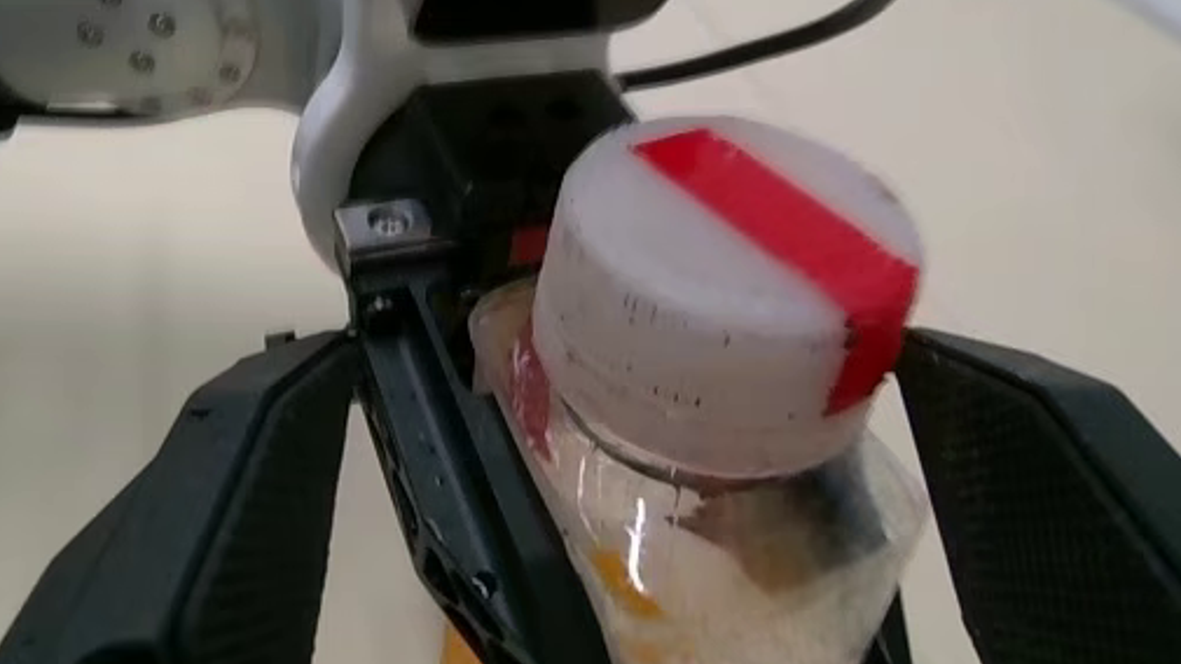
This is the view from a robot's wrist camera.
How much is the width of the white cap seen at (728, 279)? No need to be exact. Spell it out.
four centimetres
